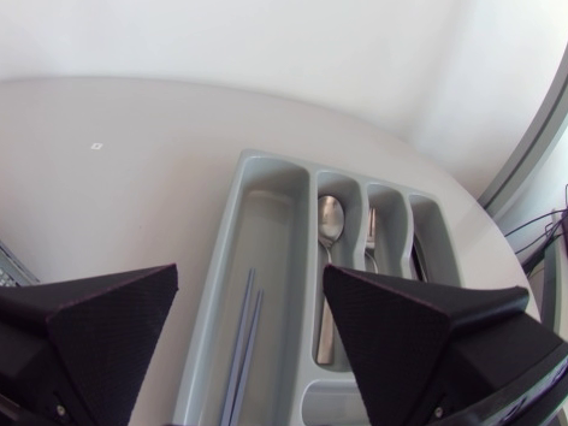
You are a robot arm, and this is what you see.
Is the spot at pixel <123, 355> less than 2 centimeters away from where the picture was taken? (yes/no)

No.

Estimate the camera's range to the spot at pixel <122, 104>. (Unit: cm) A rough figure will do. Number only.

44

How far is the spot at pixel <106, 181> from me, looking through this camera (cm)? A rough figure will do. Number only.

31

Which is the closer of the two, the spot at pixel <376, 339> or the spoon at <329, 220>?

spot at pixel <376, 339>

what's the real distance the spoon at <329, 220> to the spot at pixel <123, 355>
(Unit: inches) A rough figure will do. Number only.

11

